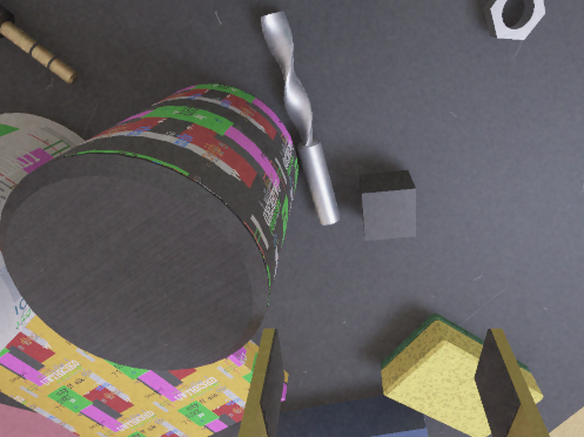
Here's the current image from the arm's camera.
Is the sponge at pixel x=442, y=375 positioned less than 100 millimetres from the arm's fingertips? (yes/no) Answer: no
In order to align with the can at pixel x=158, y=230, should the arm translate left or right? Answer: My answer: left.
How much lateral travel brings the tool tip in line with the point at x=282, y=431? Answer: 5.7 centimetres left, approximately.
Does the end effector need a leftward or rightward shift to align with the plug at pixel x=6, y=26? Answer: Left.
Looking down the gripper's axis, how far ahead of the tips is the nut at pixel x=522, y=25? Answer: 10.7 centimetres more.
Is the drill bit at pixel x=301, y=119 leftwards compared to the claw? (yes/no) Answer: yes
